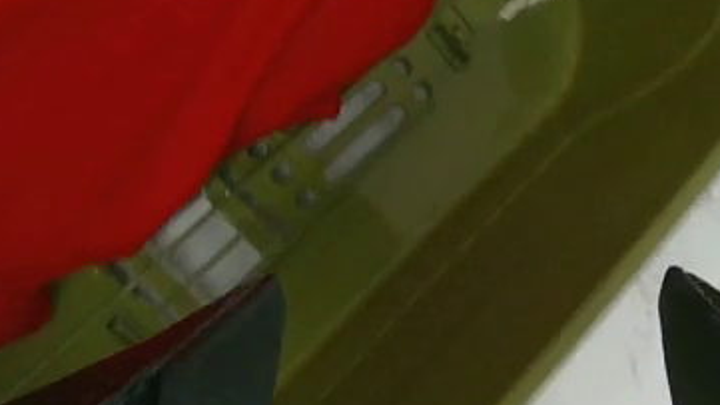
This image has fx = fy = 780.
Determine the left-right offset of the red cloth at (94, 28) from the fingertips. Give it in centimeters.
left: 12.5
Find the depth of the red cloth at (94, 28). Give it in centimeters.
25.8
